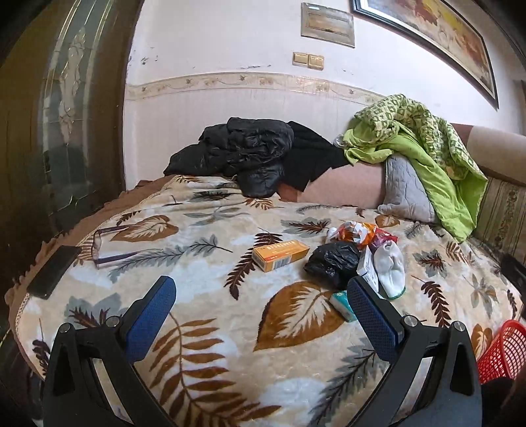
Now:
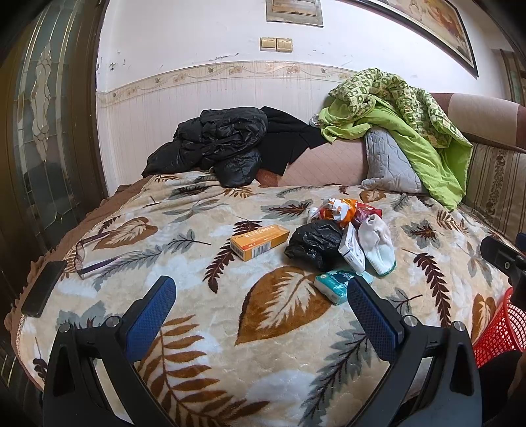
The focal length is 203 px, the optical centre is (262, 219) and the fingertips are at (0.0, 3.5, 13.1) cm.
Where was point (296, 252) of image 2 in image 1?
[315, 269]
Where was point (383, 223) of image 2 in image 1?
[398, 249]
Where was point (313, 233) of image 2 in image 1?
[334, 253]
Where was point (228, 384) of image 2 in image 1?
[243, 387]
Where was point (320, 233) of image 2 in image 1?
[340, 253]
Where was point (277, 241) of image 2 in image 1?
[297, 256]
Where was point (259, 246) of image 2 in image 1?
[281, 259]
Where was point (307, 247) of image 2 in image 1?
[327, 265]
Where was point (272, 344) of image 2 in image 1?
[288, 353]
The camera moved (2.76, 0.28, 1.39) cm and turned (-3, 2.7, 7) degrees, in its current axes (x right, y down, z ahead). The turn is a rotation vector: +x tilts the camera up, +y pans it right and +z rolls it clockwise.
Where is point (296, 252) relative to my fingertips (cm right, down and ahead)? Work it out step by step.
In image 1: (315, 269)
Lens distortion: too large to triangulate
Depth by eye ≈ 31.5 cm
Right of the camera ≈ 5.4 cm
Down from the camera ≈ 5.3 cm
From the fingertips = (right, down, depth) - fingertips = (5.4, 5.3, 31.5) - (0.0, 3.5, 13.1) = (5.4, 1.8, 18.4) cm
Between the fingers? no
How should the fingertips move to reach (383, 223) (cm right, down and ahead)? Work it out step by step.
In image 1: (398, 249)
Lens distortion: too large to triangulate
Depth by eye ≈ 29.5 cm
Right of the camera ≈ 20.2 cm
Down from the camera ≈ 0.7 cm
From the fingertips = (right, down, depth) - fingertips = (20.2, 0.7, 29.5) - (0.0, 3.5, 13.1) = (20.2, -2.8, 16.4) cm
Between the fingers? no
